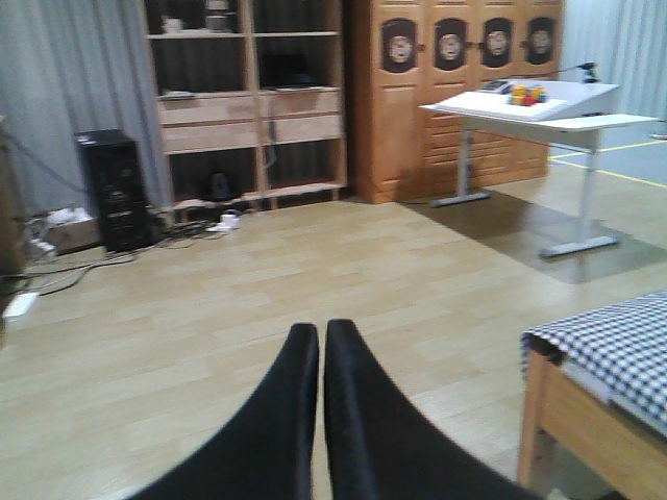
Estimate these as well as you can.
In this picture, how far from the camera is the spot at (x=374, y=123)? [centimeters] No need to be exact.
approx. 330 centimeters
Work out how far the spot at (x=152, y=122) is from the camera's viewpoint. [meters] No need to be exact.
approx. 3.35 meters
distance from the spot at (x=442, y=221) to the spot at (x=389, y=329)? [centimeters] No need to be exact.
approx. 134 centimeters
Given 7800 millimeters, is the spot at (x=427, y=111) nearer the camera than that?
yep
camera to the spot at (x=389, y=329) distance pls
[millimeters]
approx. 1936 millimeters
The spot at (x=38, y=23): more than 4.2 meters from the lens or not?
nope
